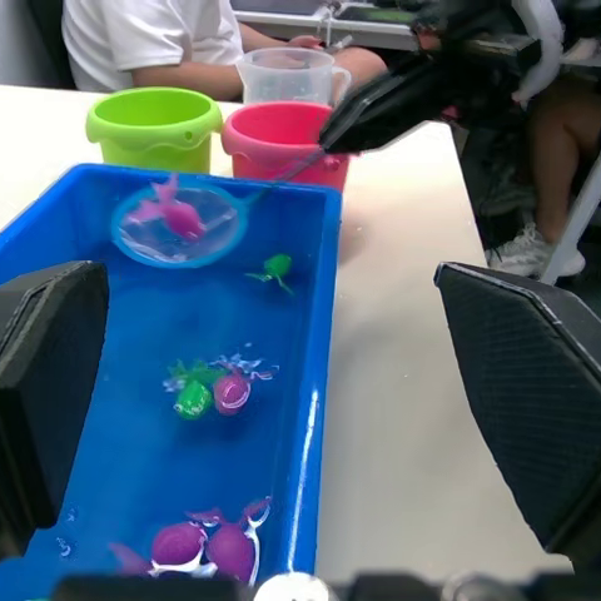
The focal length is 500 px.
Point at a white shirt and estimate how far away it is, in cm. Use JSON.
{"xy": [112, 36], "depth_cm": 87.2}
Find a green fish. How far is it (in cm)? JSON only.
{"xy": [277, 266], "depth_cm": 34.7}
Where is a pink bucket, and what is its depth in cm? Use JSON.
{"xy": [287, 132], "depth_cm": 44.8}
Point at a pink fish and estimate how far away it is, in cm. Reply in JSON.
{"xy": [182, 218], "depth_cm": 30.1}
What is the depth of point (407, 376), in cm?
30.5
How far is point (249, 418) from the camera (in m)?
0.261
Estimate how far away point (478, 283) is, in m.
0.084
